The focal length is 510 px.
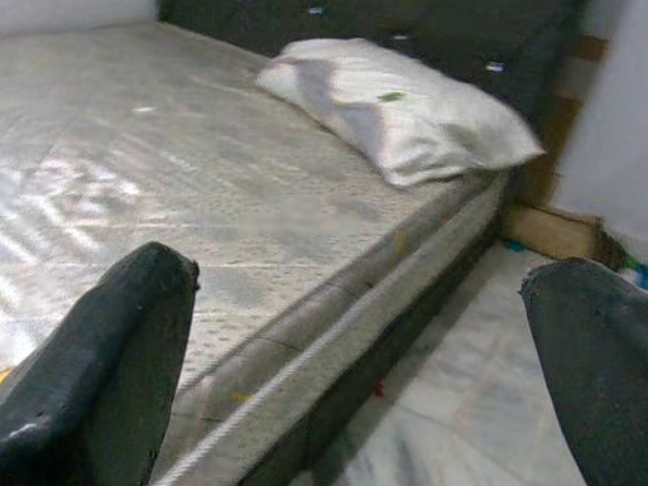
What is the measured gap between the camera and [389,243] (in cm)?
80.1

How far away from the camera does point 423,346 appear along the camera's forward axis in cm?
111.3

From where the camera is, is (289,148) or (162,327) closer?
(162,327)

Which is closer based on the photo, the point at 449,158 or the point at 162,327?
the point at 162,327

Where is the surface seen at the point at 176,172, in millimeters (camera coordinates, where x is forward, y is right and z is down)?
(875, -251, -119)

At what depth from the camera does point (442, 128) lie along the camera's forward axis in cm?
95.5

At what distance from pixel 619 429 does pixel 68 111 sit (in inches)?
45.22

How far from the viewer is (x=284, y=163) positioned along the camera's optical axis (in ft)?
3.159

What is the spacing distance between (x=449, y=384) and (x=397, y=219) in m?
0.397

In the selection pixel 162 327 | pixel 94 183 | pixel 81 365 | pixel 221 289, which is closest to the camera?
pixel 81 365

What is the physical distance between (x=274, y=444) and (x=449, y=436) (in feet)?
1.353

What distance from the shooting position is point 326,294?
0.673 metres

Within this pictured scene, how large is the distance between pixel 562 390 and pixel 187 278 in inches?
2.78

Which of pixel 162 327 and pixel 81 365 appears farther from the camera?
pixel 162 327

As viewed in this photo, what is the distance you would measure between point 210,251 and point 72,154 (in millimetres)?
368

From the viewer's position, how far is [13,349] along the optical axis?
0.509m

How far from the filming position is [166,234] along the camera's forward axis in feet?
2.343

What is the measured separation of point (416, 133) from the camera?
943 mm

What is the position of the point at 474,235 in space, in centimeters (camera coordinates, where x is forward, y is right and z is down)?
(118.9, 34.6, -1.6)

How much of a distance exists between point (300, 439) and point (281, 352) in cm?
21.6

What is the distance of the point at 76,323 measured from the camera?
6.9cm

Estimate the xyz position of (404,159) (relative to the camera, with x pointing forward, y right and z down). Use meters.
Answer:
(0.934, 0.146, -0.150)

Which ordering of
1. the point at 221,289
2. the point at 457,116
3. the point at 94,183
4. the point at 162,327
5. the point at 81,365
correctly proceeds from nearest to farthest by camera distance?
the point at 81,365, the point at 162,327, the point at 221,289, the point at 94,183, the point at 457,116
